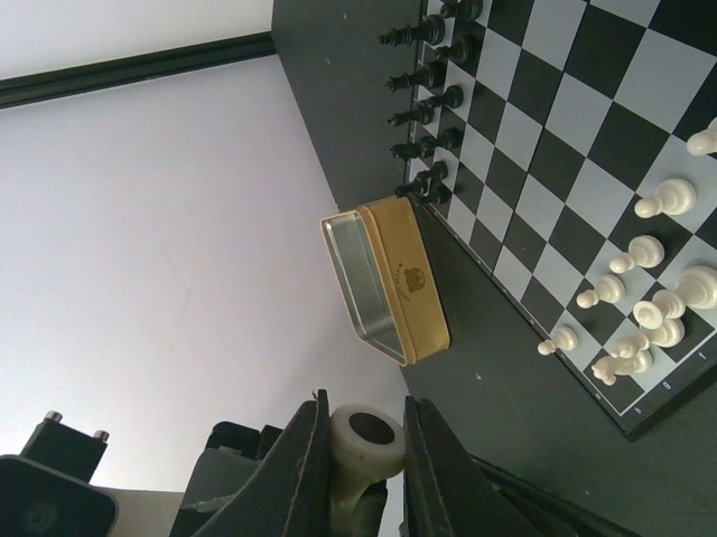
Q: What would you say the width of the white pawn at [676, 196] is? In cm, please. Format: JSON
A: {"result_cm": 1.4}
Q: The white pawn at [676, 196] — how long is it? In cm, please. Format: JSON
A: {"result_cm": 2.2}
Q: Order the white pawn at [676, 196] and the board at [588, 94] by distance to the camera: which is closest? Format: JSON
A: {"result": "white pawn"}
